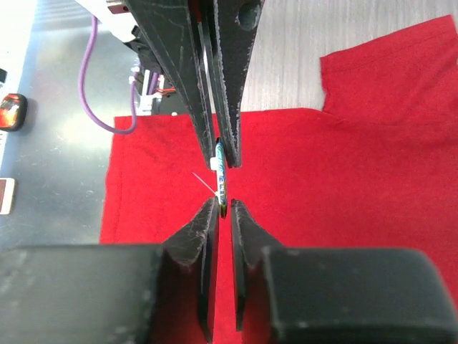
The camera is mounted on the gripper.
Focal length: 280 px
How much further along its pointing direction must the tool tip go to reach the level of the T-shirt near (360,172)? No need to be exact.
17 cm.
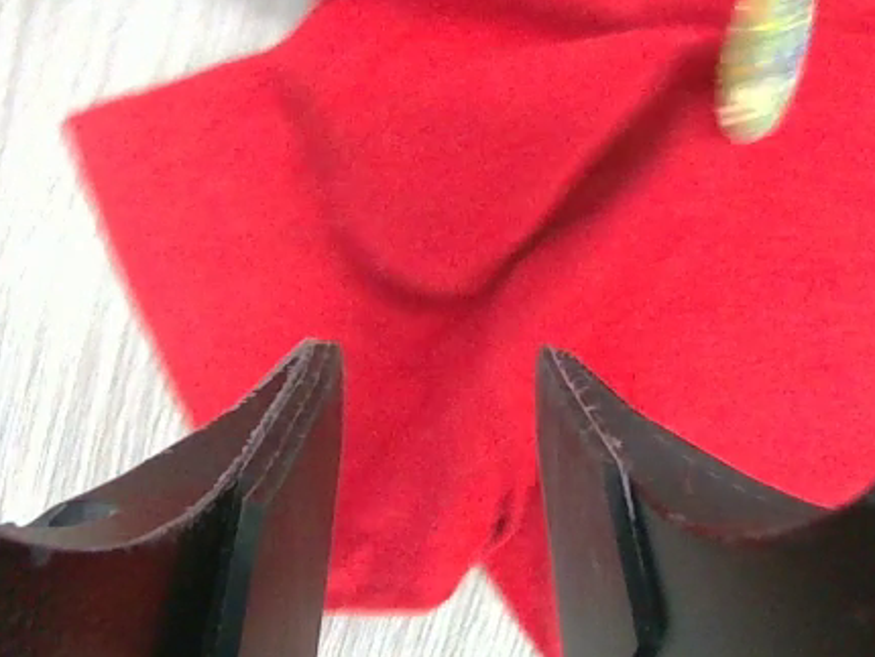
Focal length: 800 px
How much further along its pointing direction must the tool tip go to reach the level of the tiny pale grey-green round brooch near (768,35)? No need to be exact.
12 cm.
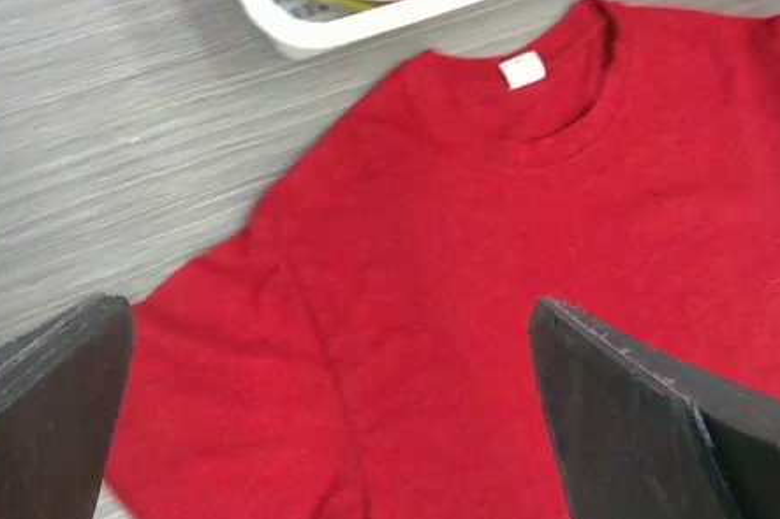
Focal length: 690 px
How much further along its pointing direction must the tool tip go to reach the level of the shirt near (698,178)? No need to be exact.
27 cm.
